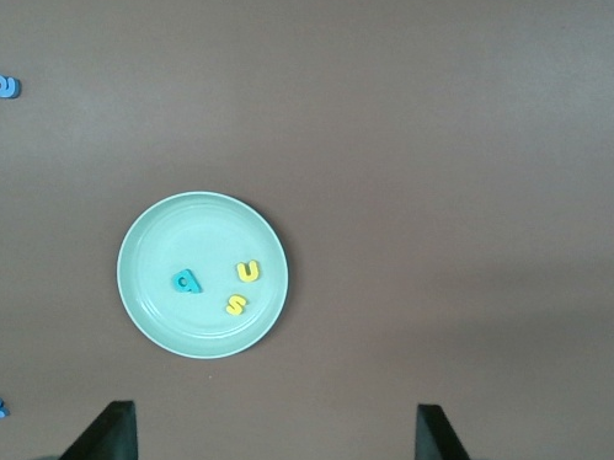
What distance is the round pale mint-green plate at (201, 233) from the robot's fingertips? Give it in cm. A rough figure will do. Digits only.
42

